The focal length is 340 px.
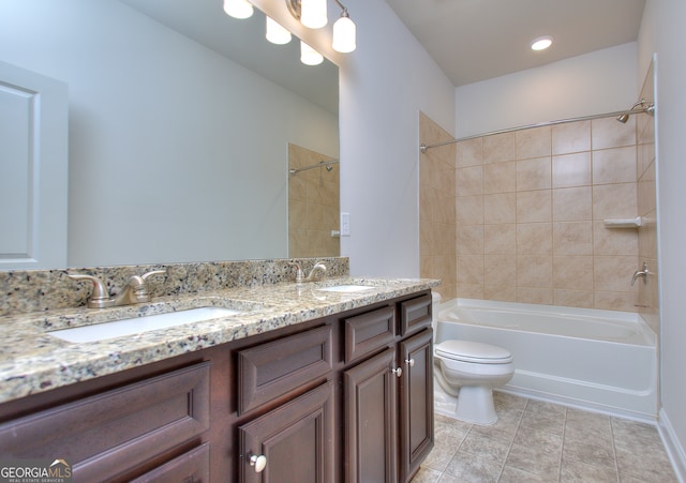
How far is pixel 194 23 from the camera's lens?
124cm

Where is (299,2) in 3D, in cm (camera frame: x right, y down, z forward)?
(-20, -112, 159)

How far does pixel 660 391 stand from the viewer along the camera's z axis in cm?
194

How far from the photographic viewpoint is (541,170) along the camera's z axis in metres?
3.06

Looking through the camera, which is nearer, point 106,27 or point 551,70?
point 106,27

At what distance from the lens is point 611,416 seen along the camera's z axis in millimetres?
2076

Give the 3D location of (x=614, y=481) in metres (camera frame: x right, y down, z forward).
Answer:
(1.20, 1.06, 1.50)

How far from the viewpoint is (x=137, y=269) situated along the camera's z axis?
100 centimetres

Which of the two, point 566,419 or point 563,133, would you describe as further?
point 563,133

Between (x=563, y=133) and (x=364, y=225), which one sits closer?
(x=364, y=225)

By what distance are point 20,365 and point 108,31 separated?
1.01 m

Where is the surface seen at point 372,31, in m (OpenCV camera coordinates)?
(0.18, -1.31, 2.12)

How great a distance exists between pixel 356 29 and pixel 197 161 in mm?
1330

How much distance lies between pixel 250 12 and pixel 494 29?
2.00 m

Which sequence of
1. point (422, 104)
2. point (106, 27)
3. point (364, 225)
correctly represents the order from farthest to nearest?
point (422, 104)
point (364, 225)
point (106, 27)

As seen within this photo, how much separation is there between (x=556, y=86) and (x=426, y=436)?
309cm

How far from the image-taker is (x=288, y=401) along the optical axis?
2.68ft

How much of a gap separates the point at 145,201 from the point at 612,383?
2729 mm

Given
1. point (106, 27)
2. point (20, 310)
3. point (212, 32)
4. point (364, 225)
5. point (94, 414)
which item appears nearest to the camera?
point (94, 414)

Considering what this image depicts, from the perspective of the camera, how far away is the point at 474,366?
1985 mm

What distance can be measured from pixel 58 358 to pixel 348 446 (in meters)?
0.83

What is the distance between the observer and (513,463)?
1635 mm

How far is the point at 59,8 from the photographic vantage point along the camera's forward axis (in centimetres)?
92
